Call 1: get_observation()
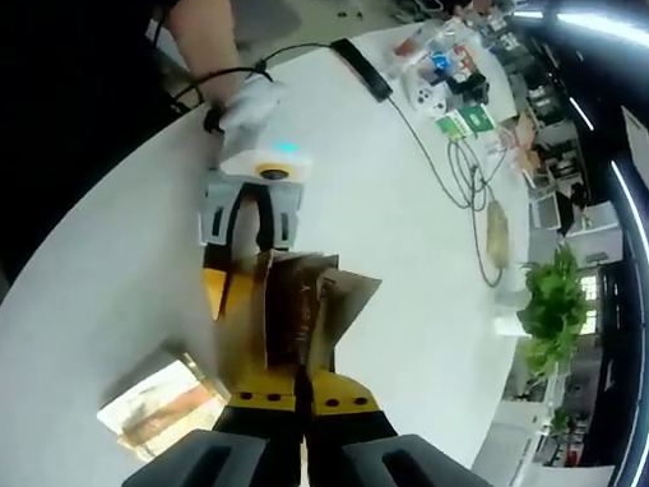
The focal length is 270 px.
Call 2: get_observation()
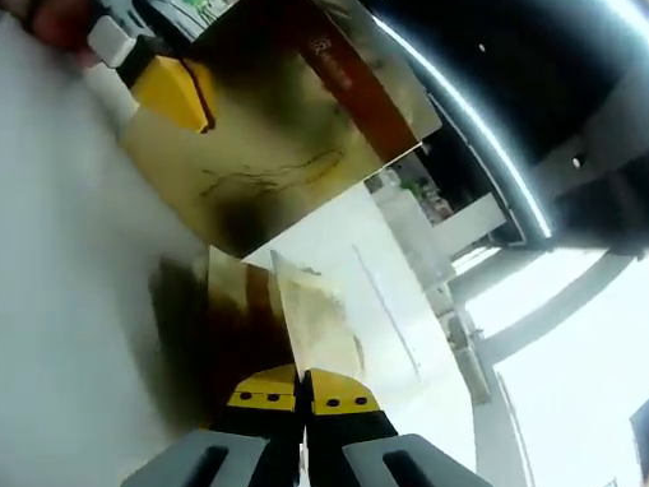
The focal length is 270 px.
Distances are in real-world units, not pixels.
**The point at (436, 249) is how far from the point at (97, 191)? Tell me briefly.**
It's about 122.0 cm.

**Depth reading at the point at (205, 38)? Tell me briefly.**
Depth: 10.3 cm.

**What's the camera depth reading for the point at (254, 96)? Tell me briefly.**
12.1 cm from the camera.

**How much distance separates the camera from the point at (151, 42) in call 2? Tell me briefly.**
Depth: 9.0 cm.

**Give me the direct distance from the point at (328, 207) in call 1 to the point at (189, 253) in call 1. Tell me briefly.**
Roughly 19.6 cm.

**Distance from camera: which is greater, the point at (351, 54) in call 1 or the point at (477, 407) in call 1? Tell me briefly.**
Probably the point at (477, 407) in call 1.

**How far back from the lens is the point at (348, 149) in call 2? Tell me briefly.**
About 13.7 cm.

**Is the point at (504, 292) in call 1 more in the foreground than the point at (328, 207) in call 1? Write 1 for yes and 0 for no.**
0

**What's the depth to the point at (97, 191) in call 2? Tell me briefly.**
Somewhere near 11.0 cm.

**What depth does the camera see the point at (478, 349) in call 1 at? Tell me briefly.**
Its depth is about 60.7 cm.

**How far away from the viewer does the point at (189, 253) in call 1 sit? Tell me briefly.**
Approximately 25.6 cm.

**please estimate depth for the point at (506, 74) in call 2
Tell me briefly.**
It's 219.0 cm away.

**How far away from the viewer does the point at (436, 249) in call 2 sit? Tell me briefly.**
Somewhere near 115.2 cm.

